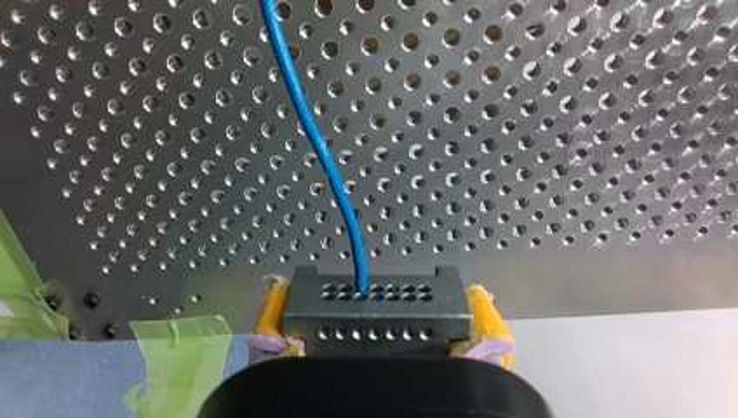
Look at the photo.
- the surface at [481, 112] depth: 27.8cm
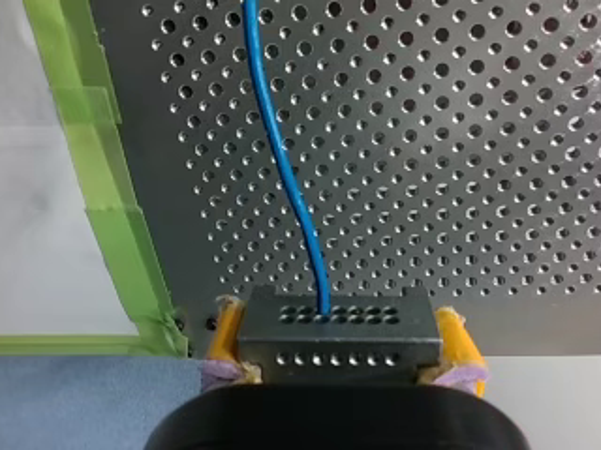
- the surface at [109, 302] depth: 48.4cm
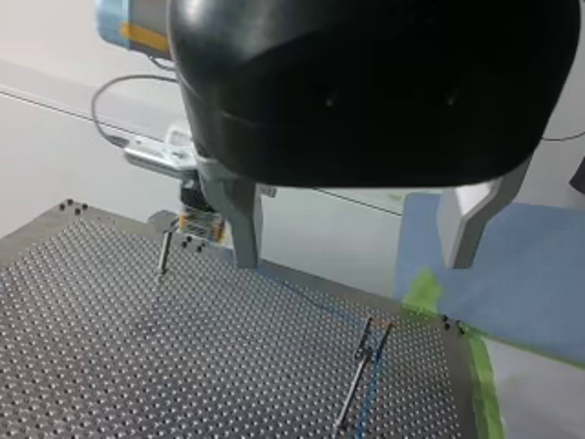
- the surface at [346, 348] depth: 89.4cm
